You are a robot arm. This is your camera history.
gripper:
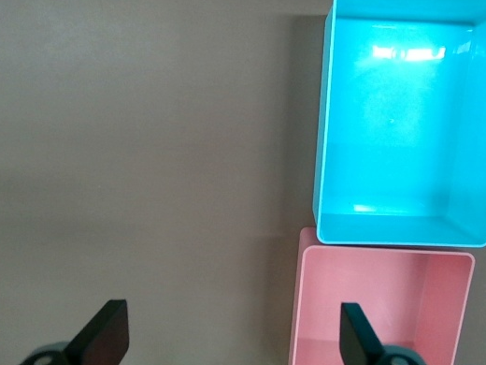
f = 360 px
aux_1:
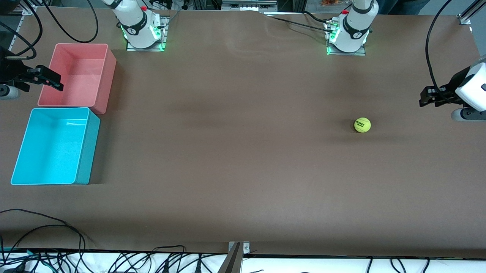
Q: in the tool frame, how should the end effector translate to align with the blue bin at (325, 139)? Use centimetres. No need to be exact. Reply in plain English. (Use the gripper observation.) Correction is 9 cm right and 7 cm up.
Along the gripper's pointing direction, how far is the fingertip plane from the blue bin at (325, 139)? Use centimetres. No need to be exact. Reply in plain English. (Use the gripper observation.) Approx. 30 cm.
